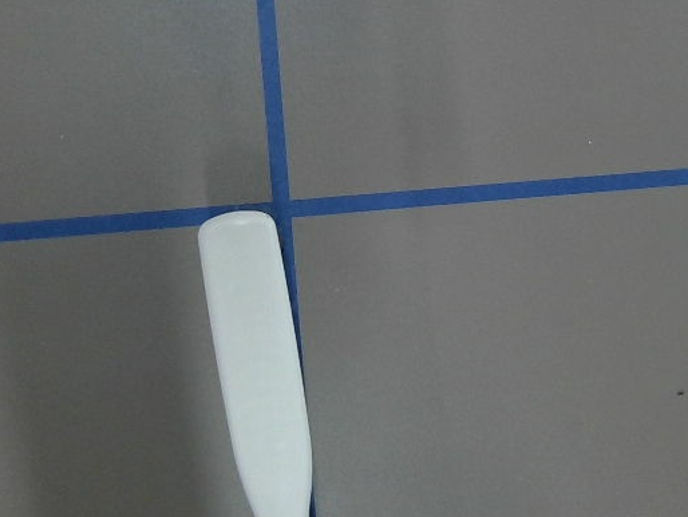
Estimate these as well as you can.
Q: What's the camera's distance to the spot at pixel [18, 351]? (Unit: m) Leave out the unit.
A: 0.341
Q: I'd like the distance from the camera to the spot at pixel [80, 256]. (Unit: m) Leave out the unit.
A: 0.343
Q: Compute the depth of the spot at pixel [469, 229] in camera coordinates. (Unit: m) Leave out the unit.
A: 0.359
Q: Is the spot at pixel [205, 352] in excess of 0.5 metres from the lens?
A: no
